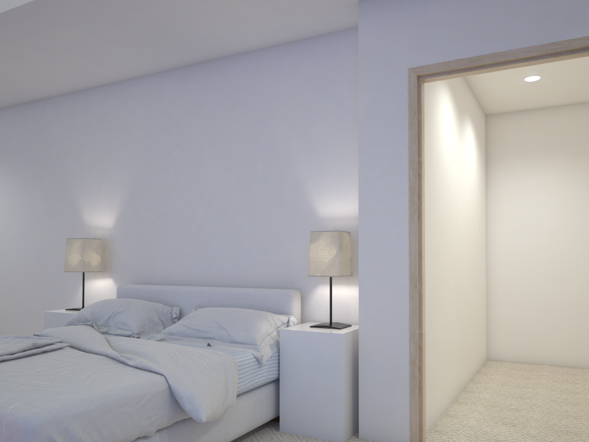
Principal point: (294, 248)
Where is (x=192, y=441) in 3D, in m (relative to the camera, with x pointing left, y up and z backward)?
(0.47, -0.89, -2.36)

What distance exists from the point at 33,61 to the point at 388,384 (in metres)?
3.45

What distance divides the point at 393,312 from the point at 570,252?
2943 mm

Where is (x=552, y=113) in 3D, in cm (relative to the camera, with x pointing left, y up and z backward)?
(-251, 131, -495)

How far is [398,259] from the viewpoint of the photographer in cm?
279

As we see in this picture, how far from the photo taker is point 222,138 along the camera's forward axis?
3746mm

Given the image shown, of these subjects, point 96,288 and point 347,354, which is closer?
point 347,354

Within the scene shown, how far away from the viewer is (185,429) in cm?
232

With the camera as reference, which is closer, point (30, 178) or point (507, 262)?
point (30, 178)

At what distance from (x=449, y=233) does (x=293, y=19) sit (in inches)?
69.5

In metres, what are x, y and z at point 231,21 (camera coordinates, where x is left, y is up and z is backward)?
(0.39, 1.42, -3.19)

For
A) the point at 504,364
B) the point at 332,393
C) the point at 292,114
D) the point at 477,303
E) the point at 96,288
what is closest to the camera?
the point at 332,393

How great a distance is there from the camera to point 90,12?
10.1ft

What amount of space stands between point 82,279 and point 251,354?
232 cm

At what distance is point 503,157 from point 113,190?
3.76 m

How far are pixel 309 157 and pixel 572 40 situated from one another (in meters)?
1.61

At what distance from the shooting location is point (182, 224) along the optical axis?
391 cm

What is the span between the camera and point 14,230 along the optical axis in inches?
193

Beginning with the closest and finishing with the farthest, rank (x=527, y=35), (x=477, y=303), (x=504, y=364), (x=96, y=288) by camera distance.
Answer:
(x=527, y=35) → (x=96, y=288) → (x=477, y=303) → (x=504, y=364)

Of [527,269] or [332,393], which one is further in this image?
[527,269]

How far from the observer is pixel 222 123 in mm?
3749

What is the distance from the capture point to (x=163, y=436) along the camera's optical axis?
219cm

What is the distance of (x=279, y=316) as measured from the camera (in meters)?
3.18
